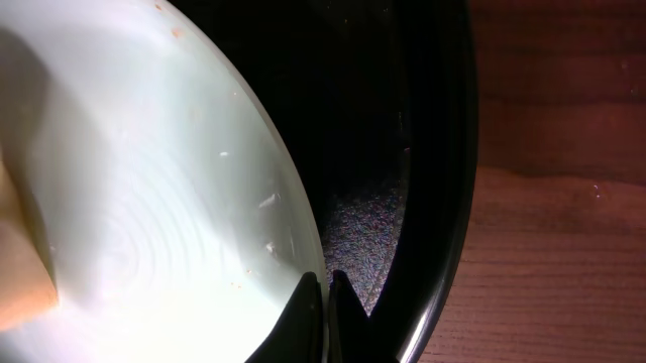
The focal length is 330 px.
Prompt: How far must the fingertips go to be at the sponge? (in m)
Response: ~0.11 m.

